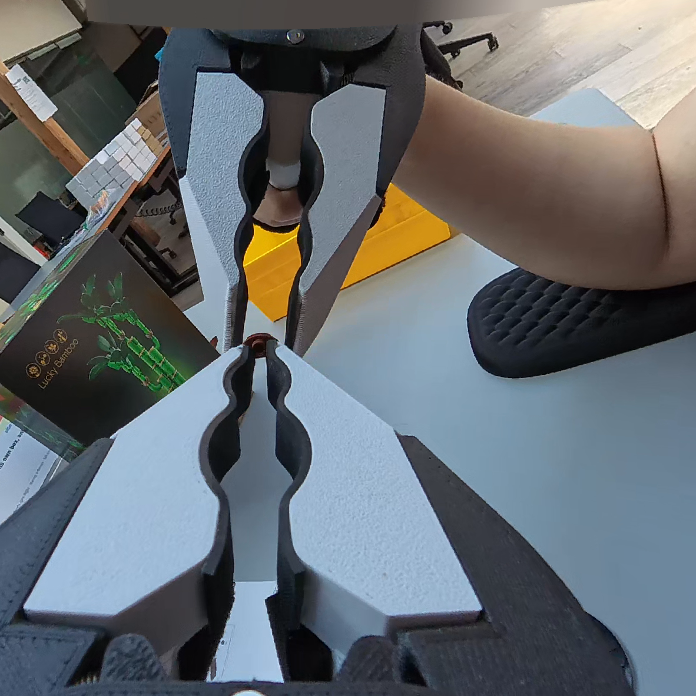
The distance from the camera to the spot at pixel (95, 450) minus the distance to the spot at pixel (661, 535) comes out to -0.213 meters.
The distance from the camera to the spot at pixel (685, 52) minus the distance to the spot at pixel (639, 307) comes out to 1.708 meters.
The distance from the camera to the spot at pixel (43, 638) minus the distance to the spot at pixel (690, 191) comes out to -0.293 meters.
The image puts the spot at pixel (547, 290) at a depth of 0.451 meters.
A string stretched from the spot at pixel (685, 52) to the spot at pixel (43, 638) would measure 2.614 meters.
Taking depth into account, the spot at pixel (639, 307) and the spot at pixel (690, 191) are 0.083 meters apart.
